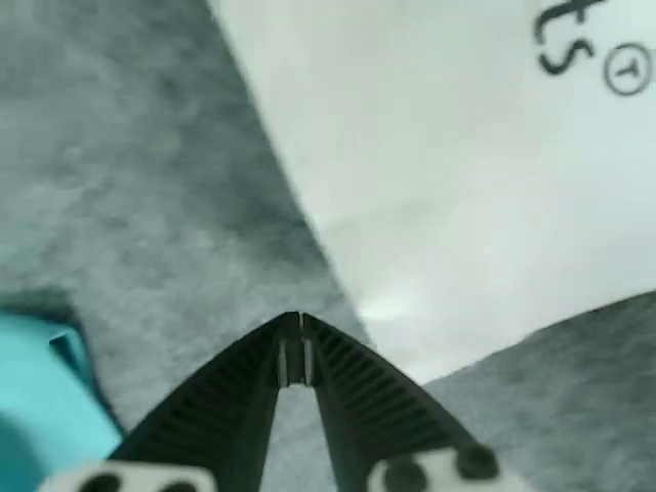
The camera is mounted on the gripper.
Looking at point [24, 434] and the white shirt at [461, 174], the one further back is point [24, 434].
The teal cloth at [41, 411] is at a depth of 0.146 metres.
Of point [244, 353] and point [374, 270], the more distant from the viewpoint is point [374, 270].
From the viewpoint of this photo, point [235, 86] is 0.111 metres away.
